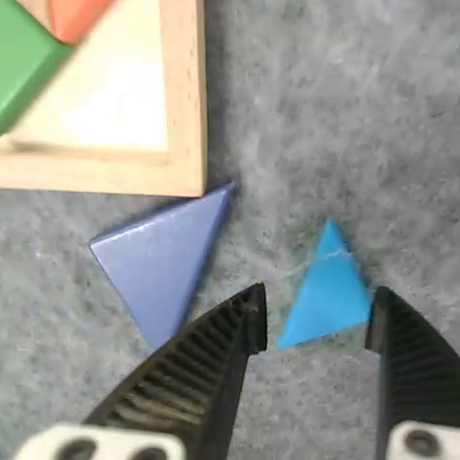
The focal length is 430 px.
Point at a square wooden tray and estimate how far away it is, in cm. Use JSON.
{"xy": [103, 138], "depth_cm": 12.2}
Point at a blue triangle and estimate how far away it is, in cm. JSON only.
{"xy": [151, 258], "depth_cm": 13.1}
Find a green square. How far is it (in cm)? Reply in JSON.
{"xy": [26, 55], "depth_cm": 10.7}
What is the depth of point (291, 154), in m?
0.125
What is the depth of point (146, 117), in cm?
12.0
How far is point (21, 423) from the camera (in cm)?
16.7
